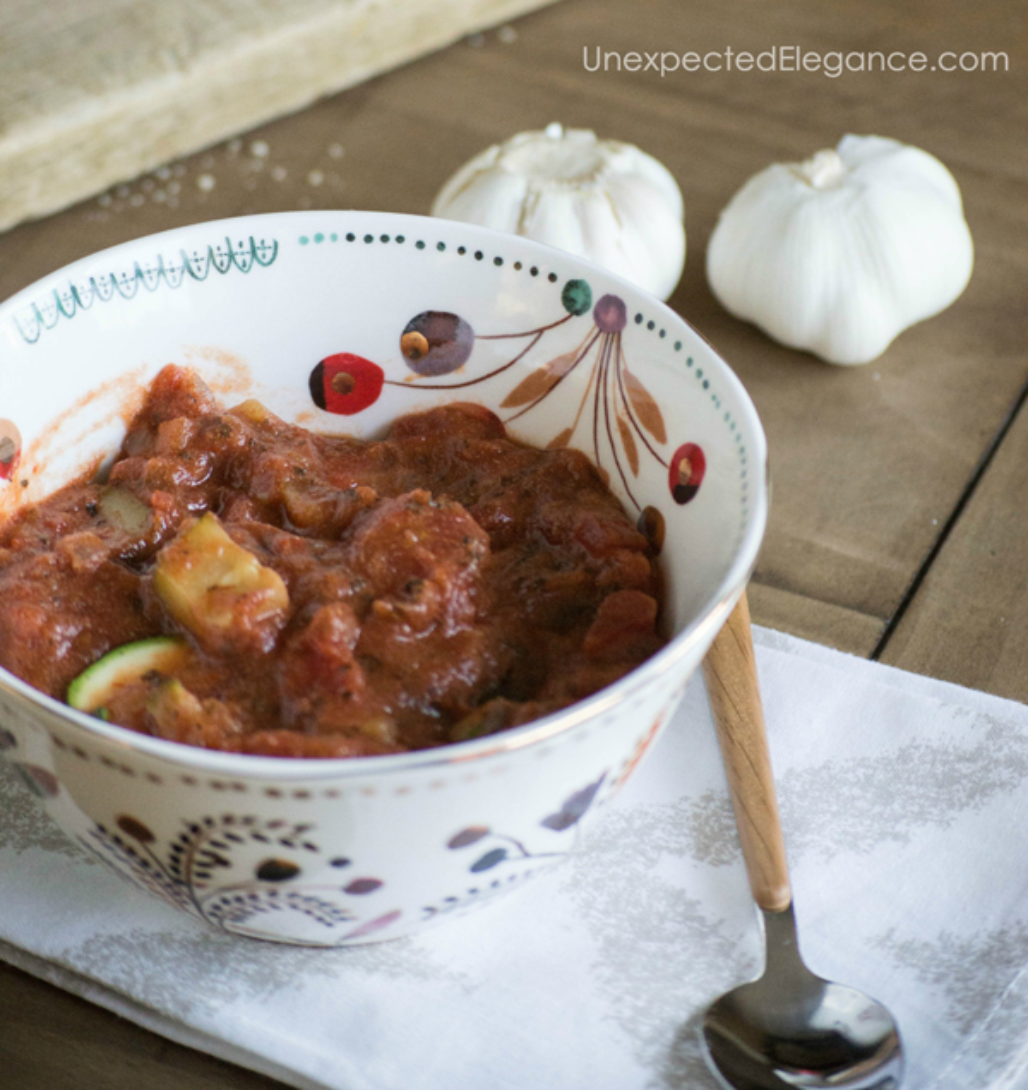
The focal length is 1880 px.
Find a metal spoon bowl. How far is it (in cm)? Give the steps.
Location: (800, 1027)
Edges: (717, 1001), (902, 1060)
Apparent size = √((902 − 717)² + (1060 − 1001)²) = 194 px
Real size ≈ 3.6 cm
Distance = focal length × real size / apparent size = 1880 × 3.6 / 194 = 34.9 cm
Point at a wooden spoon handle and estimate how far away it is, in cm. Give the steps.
Location: (747, 756)
Edges: (744, 592), (771, 910)
Apparent size = √((771 − 744)² + (910 − 592)²) = 319 px
Real size ≈ 6.5 cm
Distance = focal length × real size / apparent size = 1880 × 6.5 / 319 = 38.3 cm
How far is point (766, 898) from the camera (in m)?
0.363
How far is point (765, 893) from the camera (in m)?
0.363
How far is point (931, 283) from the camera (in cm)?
49.9
